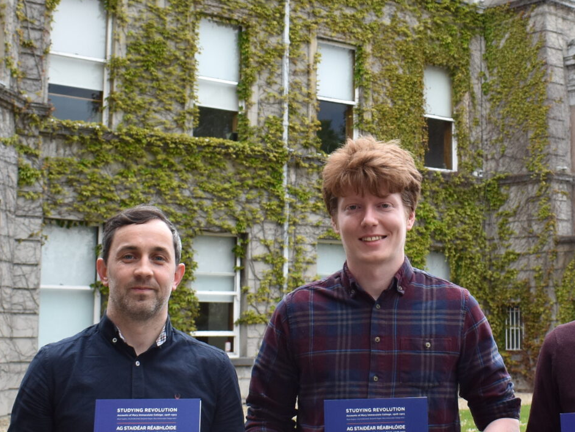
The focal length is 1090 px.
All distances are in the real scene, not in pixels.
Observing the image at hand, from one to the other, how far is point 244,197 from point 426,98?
591 cm

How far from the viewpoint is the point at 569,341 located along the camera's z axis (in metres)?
3.75

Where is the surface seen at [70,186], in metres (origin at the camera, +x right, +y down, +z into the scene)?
(-3.71, -0.53, 19.14)

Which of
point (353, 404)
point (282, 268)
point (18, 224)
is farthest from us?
point (282, 268)

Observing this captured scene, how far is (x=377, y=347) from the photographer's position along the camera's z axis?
3814 mm

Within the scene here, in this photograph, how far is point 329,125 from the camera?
23175mm

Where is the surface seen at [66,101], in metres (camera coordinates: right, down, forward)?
(-3.90, -2.04, 19.61)

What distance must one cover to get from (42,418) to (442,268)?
21417 mm

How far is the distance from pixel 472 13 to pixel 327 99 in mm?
4728

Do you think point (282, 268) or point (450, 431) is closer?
point (450, 431)

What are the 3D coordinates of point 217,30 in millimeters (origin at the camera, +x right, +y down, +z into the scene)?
(-1367, -3661, 21513)

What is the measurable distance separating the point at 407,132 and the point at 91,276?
789 centimetres

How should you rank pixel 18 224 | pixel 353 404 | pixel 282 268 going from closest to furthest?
1. pixel 353 404
2. pixel 18 224
3. pixel 282 268

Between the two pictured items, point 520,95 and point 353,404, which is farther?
point 520,95

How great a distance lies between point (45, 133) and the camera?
18.9 metres

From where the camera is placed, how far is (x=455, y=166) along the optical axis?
2500 centimetres

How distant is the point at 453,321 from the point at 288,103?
60.5ft

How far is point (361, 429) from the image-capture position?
140 inches

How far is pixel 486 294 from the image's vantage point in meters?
25.0

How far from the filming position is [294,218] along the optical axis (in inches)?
861

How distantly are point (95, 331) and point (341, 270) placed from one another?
0.89 meters

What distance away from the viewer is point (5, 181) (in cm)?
1754

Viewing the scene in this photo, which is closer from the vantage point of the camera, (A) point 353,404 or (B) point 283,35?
(A) point 353,404
